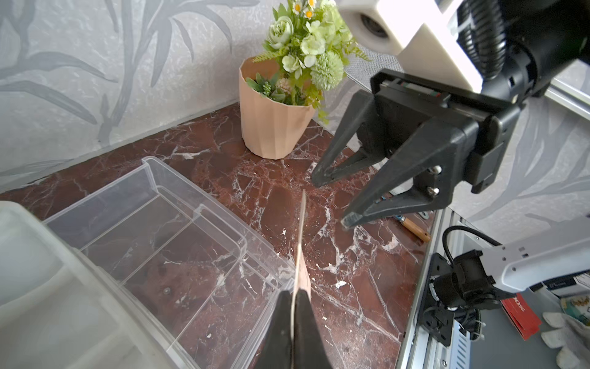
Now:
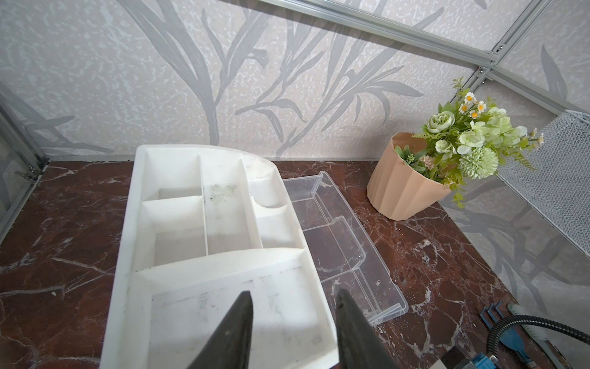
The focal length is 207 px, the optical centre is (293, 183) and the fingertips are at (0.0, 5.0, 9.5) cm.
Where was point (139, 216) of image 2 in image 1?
out of view
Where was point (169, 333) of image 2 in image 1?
out of view
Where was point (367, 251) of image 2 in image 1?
[244, 234]
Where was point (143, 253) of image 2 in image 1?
out of view
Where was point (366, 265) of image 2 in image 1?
[251, 244]
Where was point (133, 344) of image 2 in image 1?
out of view
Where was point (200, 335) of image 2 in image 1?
out of view
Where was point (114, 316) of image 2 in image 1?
out of view
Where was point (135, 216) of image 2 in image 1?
out of view
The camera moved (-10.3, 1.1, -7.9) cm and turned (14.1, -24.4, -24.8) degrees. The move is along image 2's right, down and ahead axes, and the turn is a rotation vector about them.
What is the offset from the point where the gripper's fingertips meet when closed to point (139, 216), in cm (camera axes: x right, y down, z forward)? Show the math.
Match in image 1: out of view, so can't triangulate
Depth: about 18.1 cm
Right of the camera: about -13.5 cm
Down from the camera: about 2.7 cm
Offset = (right, down, depth) - fingertips = (-13.5, 2.7, 18.1) - (0.0, 5.0, 9.5) = (-13.5, -2.3, 8.6) cm
Is that point where the fingertips would close? no
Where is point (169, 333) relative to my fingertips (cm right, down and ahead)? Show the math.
Match in image 1: out of view, so can't triangulate
Depth: about 18.1 cm
Right of the camera: about -10.9 cm
Down from the camera: about 12.3 cm
Offset = (right, down, depth) - fingertips = (-10.9, 12.3, 18.1) - (0.0, 5.0, 9.5) = (-10.9, 7.3, 8.6) cm
Is that point where the fingertips would close? no
